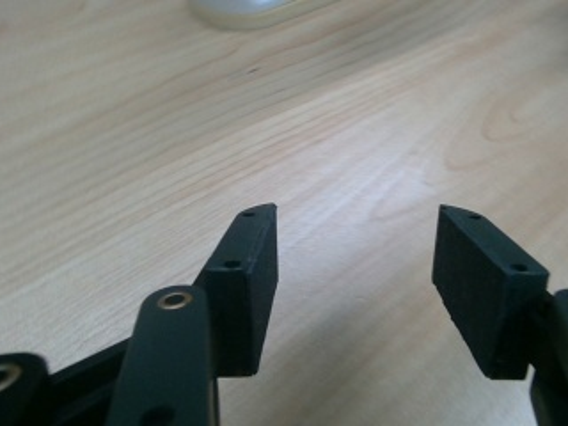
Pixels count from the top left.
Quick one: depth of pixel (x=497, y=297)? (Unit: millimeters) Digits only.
68
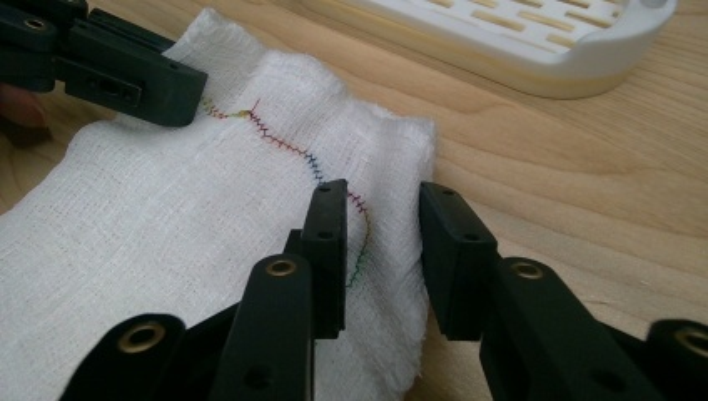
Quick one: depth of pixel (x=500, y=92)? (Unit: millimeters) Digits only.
141
